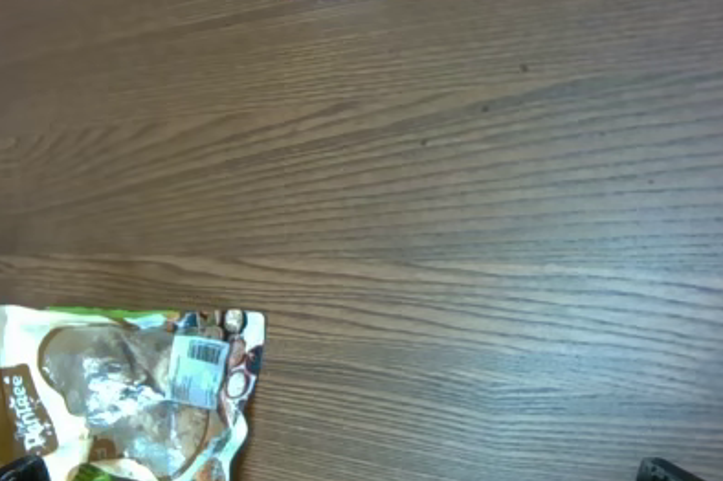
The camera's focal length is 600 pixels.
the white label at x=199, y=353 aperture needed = 4.1 centimetres
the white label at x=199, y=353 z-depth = 44.3 centimetres
